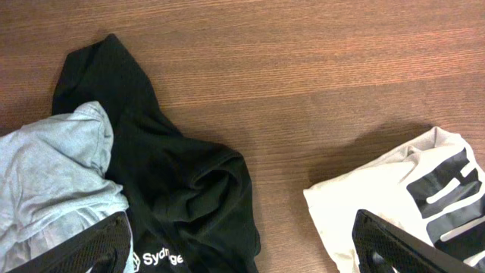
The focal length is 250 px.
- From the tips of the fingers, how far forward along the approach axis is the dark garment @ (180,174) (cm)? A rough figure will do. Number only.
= 15
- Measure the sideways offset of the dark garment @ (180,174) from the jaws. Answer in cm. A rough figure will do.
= left 7
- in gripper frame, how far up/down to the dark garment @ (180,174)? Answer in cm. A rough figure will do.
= down 8
